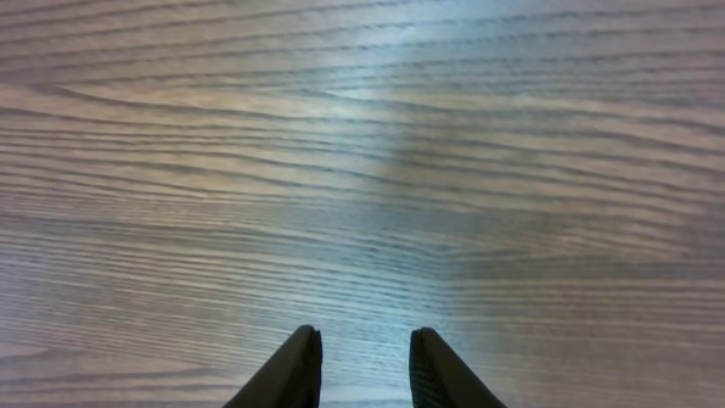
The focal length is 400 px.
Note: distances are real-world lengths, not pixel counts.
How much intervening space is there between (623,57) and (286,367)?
0.579 ft

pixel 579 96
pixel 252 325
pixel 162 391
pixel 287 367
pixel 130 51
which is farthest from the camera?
pixel 162 391

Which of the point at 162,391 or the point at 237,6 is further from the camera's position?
the point at 162,391

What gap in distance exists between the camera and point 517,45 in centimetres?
16.6

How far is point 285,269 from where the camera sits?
0.212 m

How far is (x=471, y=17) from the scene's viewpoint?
166 mm

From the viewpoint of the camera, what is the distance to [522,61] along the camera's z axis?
0.550 feet

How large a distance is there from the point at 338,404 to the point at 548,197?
0.165 metres

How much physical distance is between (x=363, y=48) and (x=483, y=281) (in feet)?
0.414

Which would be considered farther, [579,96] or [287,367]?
[579,96]

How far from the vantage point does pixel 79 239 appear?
226mm

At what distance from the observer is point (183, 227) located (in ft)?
0.702

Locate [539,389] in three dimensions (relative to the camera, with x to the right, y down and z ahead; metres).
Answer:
(0.095, 0.100, 0.211)

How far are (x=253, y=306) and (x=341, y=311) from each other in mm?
50

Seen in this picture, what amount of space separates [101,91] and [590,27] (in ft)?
0.754

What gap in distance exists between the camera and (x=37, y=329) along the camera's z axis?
25.0 centimetres

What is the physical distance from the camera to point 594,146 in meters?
0.173

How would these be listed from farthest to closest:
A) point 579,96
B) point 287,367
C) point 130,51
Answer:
point 130,51, point 579,96, point 287,367

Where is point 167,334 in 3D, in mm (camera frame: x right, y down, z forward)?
(-117, 78, 236)

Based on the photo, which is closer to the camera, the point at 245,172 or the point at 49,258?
the point at 245,172

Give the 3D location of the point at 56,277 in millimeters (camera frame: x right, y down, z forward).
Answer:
(-184, 44, 236)

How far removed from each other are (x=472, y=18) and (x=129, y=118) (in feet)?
0.567

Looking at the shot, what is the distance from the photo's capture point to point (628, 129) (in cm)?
16.9
